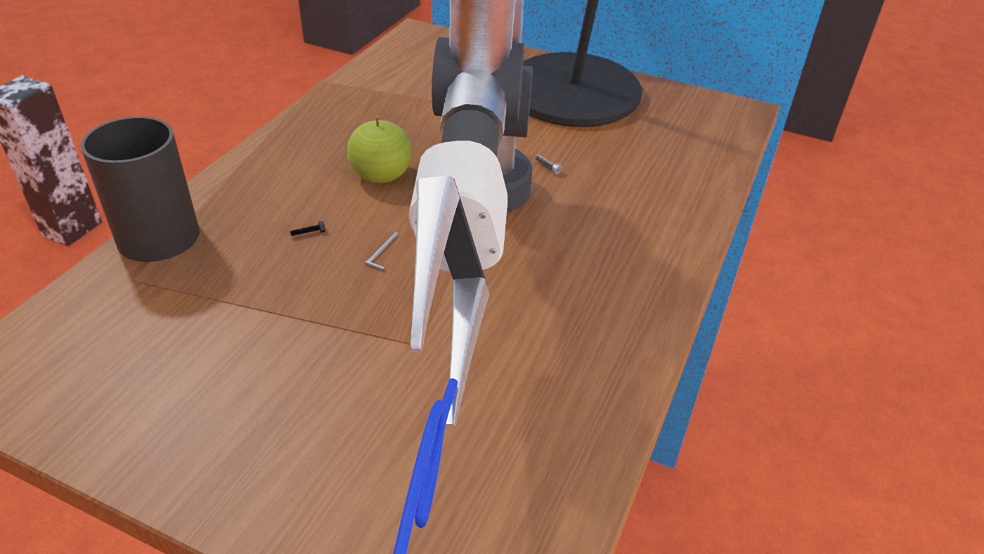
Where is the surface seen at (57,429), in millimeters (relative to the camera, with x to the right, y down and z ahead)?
(-314, 111, 568)

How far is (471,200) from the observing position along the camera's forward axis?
1.693 ft

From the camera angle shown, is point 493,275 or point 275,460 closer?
point 275,460

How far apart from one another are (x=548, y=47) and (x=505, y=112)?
0.57 metres

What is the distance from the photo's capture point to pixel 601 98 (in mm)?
927

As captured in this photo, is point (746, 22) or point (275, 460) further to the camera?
point (746, 22)

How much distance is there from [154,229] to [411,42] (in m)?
0.50

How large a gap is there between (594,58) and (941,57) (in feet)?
8.97

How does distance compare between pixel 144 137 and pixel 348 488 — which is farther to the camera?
pixel 144 137

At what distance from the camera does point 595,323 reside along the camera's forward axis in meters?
0.67

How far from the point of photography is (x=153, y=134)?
699 mm

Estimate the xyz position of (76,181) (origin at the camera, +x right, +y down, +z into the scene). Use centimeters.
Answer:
(-106.9, -24.7, 202.3)

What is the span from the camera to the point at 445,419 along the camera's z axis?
464 millimetres

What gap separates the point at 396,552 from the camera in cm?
37.4

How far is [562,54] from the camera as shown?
1.01 meters

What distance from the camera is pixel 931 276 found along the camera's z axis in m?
2.10

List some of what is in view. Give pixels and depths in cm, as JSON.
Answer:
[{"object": "bolt", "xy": [309, 229], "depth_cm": 74.0}]

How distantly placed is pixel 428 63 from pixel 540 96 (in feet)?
0.58
